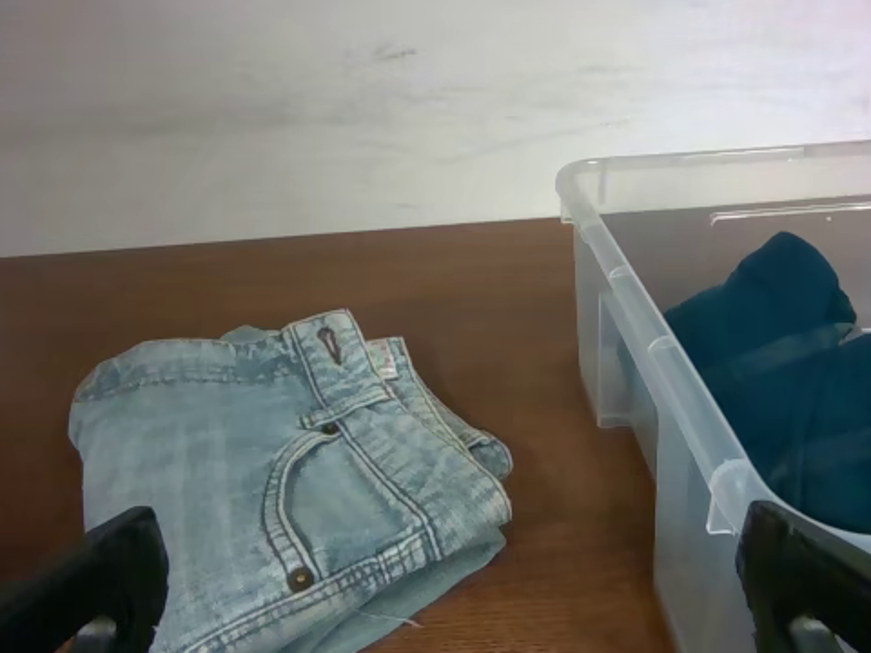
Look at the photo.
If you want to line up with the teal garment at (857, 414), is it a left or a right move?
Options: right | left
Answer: right
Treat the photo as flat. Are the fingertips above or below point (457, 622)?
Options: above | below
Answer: above
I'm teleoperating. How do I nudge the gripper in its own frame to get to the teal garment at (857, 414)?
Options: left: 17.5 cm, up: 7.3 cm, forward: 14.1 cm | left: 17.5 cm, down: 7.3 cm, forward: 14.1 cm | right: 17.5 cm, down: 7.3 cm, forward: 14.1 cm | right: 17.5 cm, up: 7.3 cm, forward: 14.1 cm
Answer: right: 17.5 cm, down: 7.3 cm, forward: 14.1 cm
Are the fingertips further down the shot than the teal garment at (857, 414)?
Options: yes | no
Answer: yes
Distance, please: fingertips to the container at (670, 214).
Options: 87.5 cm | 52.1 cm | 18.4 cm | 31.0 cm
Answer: 31.0 cm
